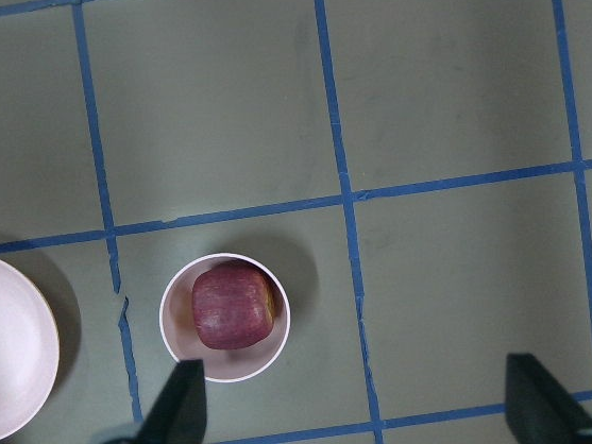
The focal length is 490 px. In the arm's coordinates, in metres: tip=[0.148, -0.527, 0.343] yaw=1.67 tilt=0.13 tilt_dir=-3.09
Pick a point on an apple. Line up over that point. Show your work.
Apple: at (230, 304)
Spot straight below the gripper: (329, 255)
Offset right in the image: about -0.090 m
Offset up in the image: about -0.034 m
Image right, in the arm's axes = (cos(yaw), sin(yaw)) = (cos(1.67), sin(1.67)) = (-0.099, 0.995)
Image up, in the arm's axes = (-sin(yaw), cos(yaw)) = (-0.995, -0.099)
Move = offset right * image right + offset up * image up = -0.090 * (-0.099, 0.995) + (-0.034) * (-0.995, -0.099) = (0.043, -0.086) m
Goal = tip + move = (0.148, -0.527) + (0.043, -0.086) = (0.191, -0.613) m
Length of the move = sqrt(0.043^2 + (-0.086)^2) = 0.096 m
Lined up already (within 0.02 m)? 0.096 >= 0.02, so no
